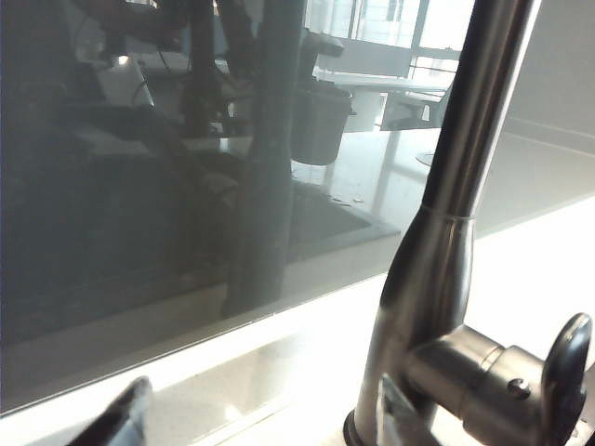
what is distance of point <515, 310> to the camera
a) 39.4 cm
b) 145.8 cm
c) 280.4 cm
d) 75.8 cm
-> a)
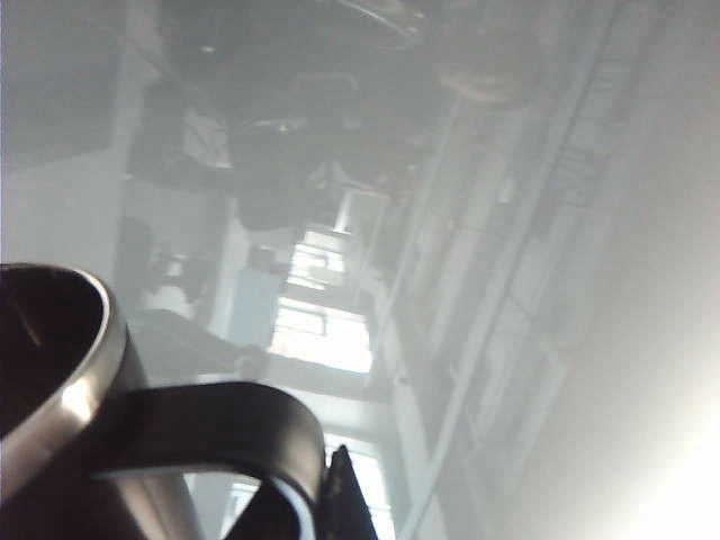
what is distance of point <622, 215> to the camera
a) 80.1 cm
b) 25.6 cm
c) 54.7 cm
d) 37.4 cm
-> d)
